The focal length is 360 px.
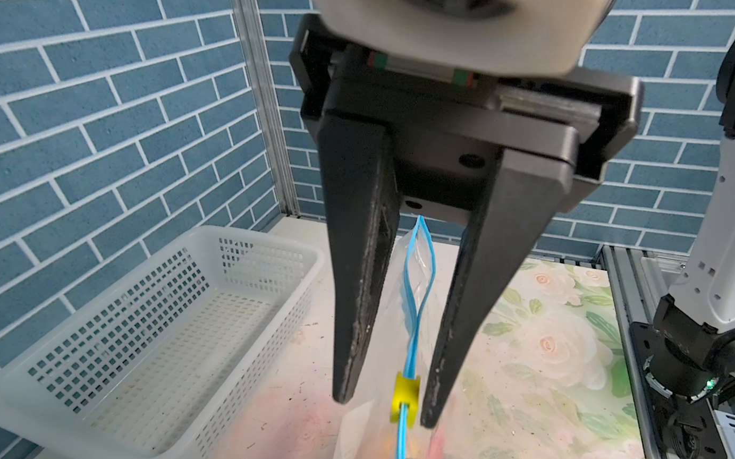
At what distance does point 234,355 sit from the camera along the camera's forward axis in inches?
21.53

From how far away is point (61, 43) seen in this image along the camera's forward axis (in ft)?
1.572

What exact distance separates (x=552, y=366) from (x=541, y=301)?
12.8cm

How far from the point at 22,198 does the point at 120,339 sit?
0.200 m

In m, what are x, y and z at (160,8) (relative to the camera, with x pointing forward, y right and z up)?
(0.592, -0.298, 0.296)

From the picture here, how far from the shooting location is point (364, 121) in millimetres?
96

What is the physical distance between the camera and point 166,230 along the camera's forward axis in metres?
0.629

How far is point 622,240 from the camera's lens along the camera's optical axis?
0.679 metres

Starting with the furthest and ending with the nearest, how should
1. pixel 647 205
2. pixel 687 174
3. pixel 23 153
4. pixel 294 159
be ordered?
1. pixel 294 159
2. pixel 647 205
3. pixel 687 174
4. pixel 23 153

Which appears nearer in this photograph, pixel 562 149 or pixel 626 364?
pixel 562 149

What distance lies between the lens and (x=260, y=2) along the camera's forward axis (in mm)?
728

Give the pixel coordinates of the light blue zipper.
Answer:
(404, 441)

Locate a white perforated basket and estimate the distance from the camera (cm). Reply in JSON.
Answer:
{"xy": [152, 354], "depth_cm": 55.8}

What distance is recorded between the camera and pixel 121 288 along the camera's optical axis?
1.760 ft

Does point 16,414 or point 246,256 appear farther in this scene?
point 246,256

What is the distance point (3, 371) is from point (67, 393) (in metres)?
0.067

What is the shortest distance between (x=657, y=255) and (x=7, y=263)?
0.999 metres

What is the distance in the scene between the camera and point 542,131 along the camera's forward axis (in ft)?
0.287

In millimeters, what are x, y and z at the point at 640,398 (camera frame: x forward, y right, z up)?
(427, 367, -211)
